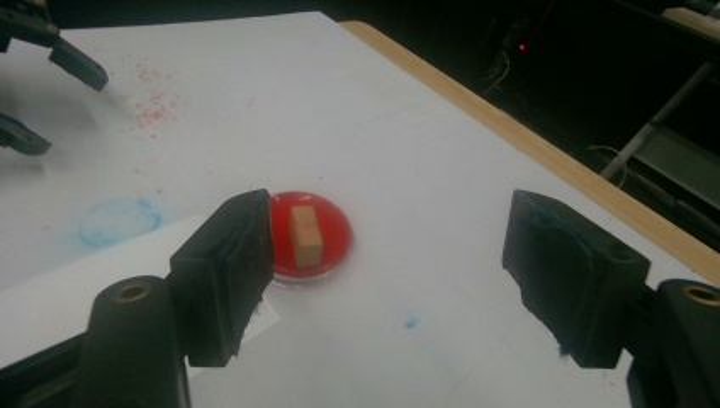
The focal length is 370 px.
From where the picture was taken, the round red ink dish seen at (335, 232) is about 10.6 inches away.
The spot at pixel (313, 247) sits 8.9 inches from the camera.
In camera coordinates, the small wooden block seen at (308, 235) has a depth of 9.0 inches.
